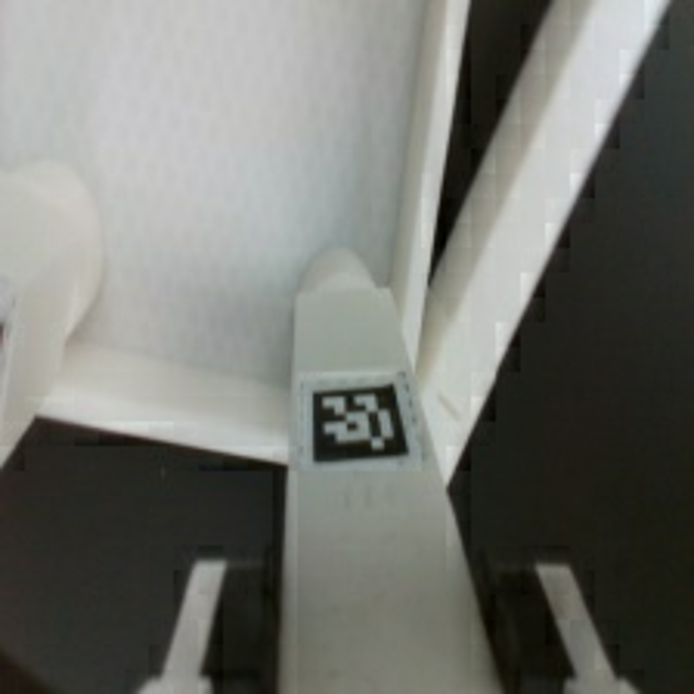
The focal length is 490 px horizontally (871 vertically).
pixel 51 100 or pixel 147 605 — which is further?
pixel 147 605

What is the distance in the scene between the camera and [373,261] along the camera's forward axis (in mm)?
191

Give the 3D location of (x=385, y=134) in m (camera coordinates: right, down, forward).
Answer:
(0.013, -0.044, 0.184)

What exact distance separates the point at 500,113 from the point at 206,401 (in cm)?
12.9

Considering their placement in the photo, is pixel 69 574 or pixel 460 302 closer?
pixel 460 302

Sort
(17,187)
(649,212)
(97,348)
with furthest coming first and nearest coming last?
(649,212), (97,348), (17,187)

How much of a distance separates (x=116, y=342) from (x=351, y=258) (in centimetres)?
9.1

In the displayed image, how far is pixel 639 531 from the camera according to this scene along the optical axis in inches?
9.20

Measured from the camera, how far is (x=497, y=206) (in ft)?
0.56

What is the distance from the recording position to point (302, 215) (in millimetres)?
186

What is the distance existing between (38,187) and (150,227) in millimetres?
35

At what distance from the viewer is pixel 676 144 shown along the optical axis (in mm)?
202

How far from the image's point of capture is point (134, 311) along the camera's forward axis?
0.18 metres

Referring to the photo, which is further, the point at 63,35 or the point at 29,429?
the point at 29,429

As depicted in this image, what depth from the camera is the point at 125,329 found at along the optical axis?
0.607 ft

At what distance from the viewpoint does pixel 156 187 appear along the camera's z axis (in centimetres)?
17.8

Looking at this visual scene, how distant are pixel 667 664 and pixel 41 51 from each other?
1.038 feet

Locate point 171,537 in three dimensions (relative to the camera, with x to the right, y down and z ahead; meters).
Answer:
(-0.075, 0.046, 0.204)

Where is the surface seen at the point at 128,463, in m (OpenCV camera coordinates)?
(-0.089, 0.027, 0.196)

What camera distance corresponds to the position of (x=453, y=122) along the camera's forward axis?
0.19 meters

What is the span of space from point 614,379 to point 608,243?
3.6cm

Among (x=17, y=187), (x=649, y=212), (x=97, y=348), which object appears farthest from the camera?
(x=649, y=212)

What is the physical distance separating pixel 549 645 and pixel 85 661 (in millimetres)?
205
